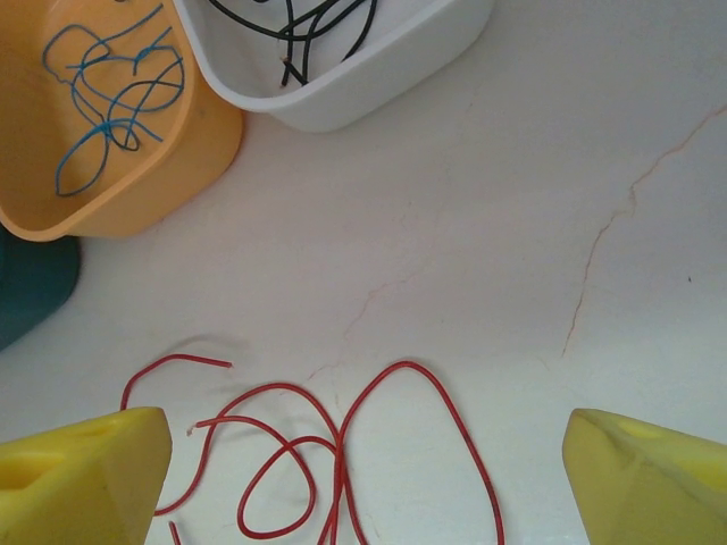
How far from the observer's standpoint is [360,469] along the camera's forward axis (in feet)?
0.803

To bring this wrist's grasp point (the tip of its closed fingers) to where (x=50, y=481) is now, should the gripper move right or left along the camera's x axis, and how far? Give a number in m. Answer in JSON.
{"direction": "left", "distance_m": 0.046}

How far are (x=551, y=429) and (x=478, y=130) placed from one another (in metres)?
0.157

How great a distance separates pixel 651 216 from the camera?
20.8 cm

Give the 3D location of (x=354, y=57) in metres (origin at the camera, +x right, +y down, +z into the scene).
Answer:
(-0.003, -0.095, 0.196)

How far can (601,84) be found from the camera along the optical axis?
22.1 cm

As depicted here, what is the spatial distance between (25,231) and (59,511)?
257 mm

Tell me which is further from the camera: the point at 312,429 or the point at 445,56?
the point at 312,429

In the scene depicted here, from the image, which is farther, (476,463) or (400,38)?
(476,463)

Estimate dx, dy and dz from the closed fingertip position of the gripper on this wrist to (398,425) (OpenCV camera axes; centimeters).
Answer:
(1.9, 4.9, 14.6)

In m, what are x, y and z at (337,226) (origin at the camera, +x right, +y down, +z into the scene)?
(-0.014, -0.027, 0.263)

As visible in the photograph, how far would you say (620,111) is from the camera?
0.217m

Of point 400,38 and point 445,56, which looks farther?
point 445,56

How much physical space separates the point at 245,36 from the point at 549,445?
0.292 metres

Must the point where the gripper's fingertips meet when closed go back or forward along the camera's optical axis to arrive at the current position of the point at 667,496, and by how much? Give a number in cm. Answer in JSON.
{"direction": "back", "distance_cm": 2.9}

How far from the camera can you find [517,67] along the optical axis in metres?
0.235

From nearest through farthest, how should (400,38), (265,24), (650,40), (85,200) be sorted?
(400,38) < (650,40) < (265,24) < (85,200)

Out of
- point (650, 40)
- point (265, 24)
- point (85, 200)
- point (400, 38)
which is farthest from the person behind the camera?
point (85, 200)

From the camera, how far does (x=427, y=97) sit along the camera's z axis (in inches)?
9.88

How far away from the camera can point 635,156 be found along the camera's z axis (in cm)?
21.3

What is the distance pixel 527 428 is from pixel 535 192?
118 millimetres

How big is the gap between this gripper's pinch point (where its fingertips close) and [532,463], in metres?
0.158

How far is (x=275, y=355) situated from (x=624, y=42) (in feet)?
0.821

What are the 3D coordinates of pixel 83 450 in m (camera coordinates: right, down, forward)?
(-0.045, 0.029, 0.072)

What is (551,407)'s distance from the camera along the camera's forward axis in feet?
0.706

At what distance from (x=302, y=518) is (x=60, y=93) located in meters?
0.359

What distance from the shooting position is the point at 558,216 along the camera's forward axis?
222 millimetres
